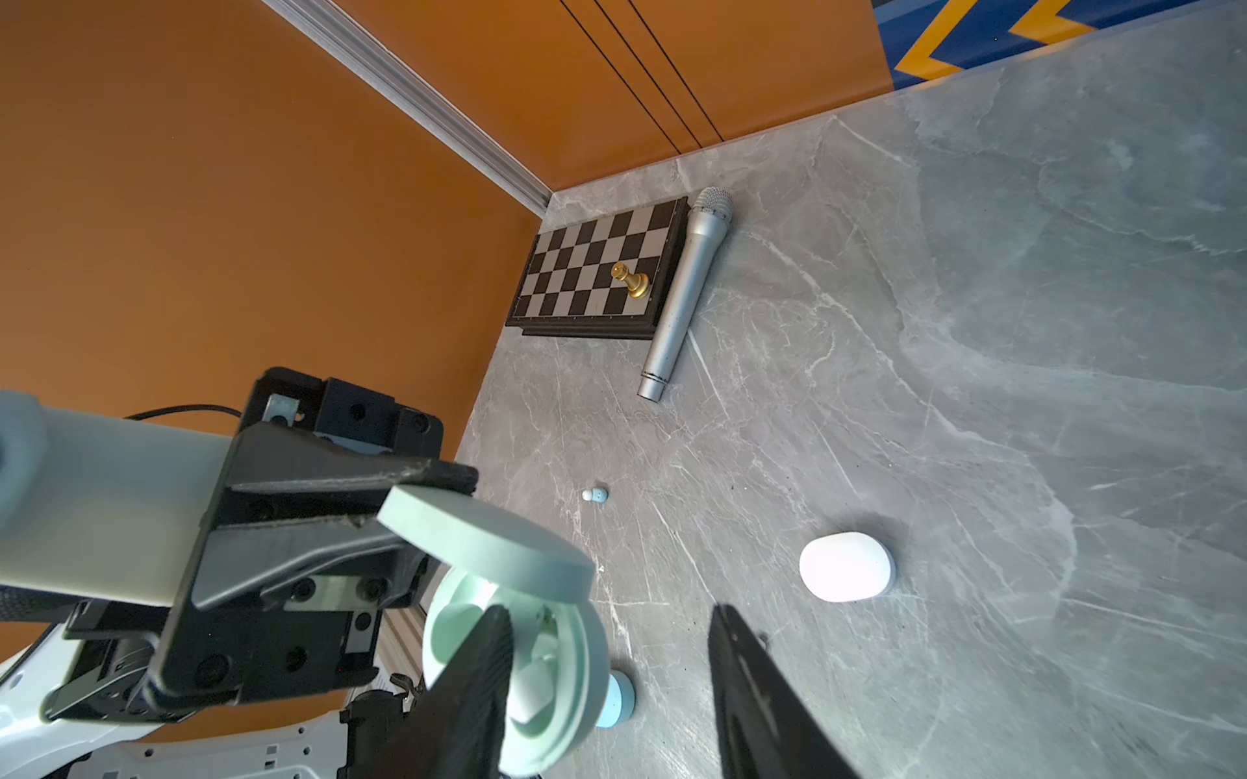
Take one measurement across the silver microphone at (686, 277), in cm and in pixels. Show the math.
Real size ≈ 23.0 cm
Edges: (640, 395), (721, 188)
Size in the image = √((721 − 640)² + (395 − 188)²) = 222 px
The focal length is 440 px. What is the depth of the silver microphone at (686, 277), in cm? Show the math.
Distance = focal length × real size / size in the image = 440 × 23.0 / 222 = 45.6 cm
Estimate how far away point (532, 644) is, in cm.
10.2
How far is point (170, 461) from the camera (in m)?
0.140
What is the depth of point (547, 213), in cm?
81.9
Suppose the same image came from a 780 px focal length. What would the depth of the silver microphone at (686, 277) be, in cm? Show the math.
Distance = focal length × real size / size in the image = 780 × 23.0 / 222 = 80.8 cm
